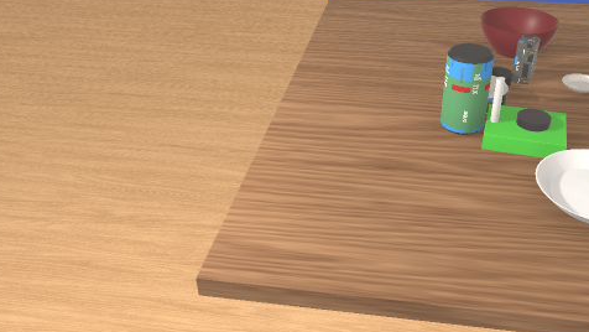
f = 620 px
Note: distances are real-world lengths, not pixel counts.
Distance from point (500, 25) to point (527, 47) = 8.2 inches
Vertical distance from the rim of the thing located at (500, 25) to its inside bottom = 2.2 inches
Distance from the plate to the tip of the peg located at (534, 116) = 0.5 inches
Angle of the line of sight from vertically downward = 56°
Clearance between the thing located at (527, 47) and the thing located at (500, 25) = 1.4 inches
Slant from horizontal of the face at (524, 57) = 90°
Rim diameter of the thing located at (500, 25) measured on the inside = 5.5 inches
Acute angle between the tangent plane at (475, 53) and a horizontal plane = 1°
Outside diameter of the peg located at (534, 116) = 1.9 inches
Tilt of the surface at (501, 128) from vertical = 89°
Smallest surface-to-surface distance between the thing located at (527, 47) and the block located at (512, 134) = 5.3 inches
